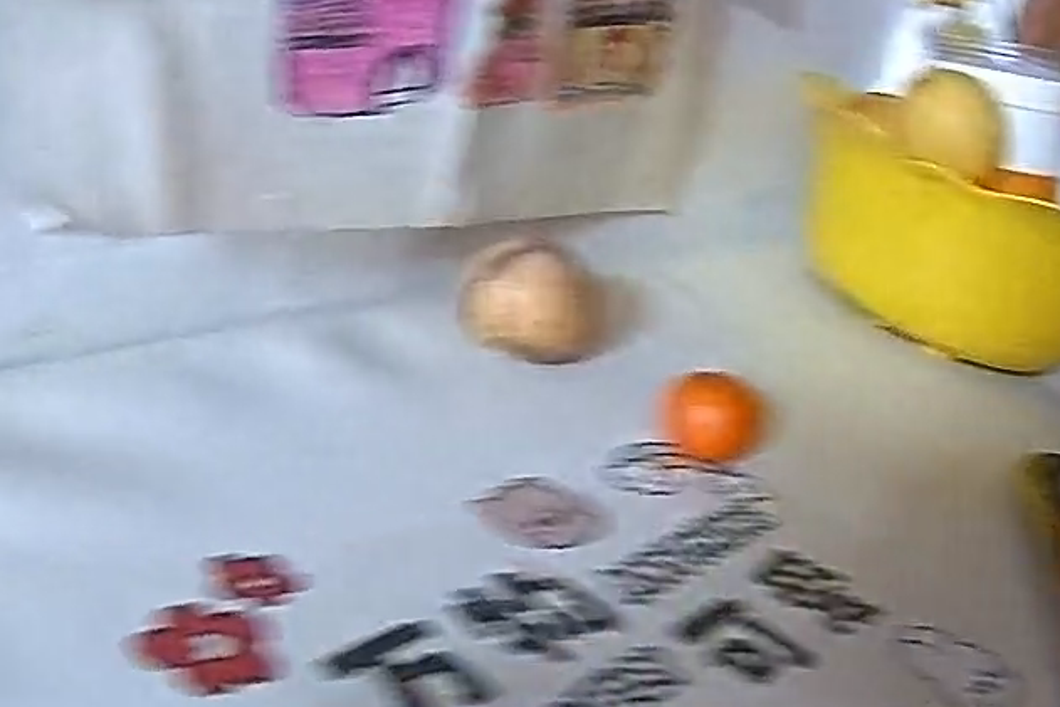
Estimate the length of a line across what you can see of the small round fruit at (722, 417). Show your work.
Physical span ~ 3.6 cm
Opposite edges: (661, 417), (763, 417)
Span in the image = 763 - 661 = 102 px
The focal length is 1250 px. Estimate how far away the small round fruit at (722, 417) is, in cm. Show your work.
Distance = focal length * physical span / span in the image = 1250 * 3.6 / 102 = 44.1 cm
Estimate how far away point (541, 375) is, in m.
0.45
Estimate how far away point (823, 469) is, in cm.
45.1
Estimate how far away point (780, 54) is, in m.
0.61
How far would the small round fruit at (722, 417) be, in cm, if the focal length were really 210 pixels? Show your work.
Distance = focal length * physical span / span in the image = 210 * 3.6 / 102 = 7.4 cm
